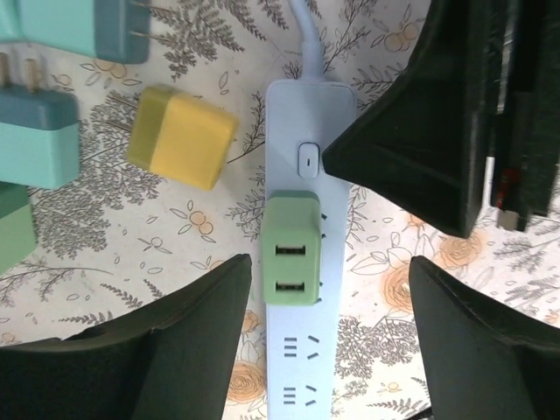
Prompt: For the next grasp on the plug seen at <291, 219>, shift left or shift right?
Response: left

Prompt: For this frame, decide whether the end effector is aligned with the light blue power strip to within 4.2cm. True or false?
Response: True

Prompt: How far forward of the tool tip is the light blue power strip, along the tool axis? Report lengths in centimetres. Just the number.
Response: 7.3

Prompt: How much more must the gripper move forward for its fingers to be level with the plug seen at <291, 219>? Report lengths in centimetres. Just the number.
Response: 2.1

